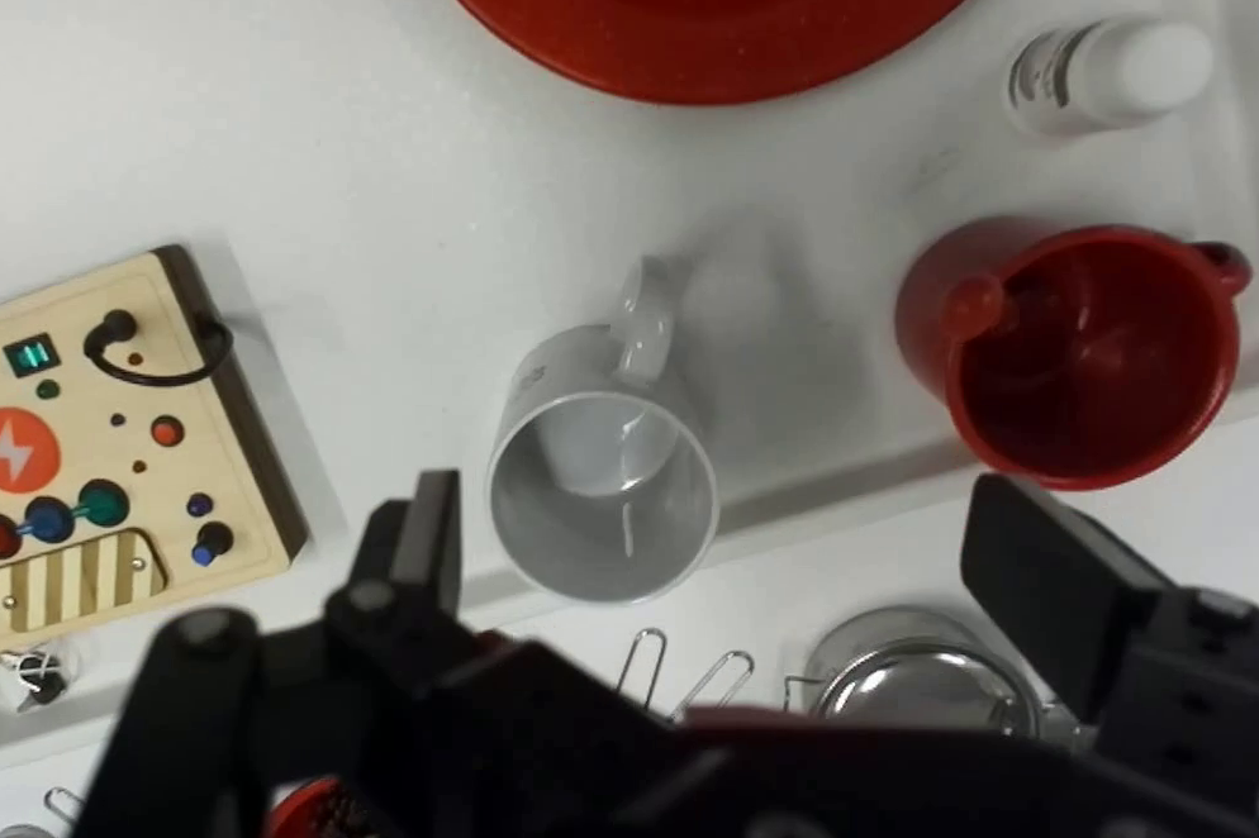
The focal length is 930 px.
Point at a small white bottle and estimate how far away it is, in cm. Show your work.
Location: (1105, 71)
Endpoints: (1003, 93), (1213, 56)
Size in pixels = √((1213 - 1003)² + (93 - 56)²) = 213 px
Actual size ≈ 7.4 cm
Distance = focal length × actual size / size in pixels = 930 × 7.4 / 213 = 32.3 cm
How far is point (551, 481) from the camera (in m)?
0.416
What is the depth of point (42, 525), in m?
0.407
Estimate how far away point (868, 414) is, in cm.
39.9
